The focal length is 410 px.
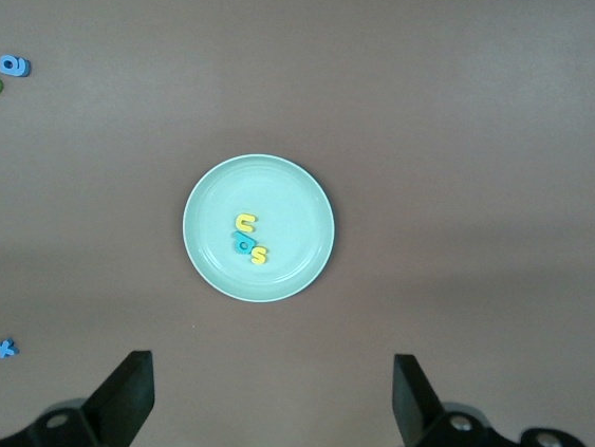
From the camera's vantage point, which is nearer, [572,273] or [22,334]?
[572,273]

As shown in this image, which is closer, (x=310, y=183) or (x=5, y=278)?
(x=310, y=183)

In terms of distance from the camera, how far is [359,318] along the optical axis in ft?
1.916

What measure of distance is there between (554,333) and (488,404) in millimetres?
141

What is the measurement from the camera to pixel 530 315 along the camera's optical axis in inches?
22.69

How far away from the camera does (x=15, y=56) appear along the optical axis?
525mm

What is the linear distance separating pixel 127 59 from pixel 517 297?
2.031 feet

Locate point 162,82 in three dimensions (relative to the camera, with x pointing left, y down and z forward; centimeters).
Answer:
(17.6, -18.3, 52.8)

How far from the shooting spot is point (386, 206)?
21.70 inches

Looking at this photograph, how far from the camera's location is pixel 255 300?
0.560m

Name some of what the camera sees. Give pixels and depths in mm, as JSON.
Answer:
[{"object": "green plate", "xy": [290, 201], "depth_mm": 548}]

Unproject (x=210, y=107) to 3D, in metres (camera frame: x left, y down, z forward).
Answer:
(0.113, -0.152, 0.532)

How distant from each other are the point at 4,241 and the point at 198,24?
1.322ft

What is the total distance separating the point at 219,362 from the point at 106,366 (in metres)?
0.169

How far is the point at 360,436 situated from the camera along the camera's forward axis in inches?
24.48

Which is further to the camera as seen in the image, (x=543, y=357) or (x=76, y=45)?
(x=543, y=357)

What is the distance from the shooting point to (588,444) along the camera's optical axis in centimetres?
61.3

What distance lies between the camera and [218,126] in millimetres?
537
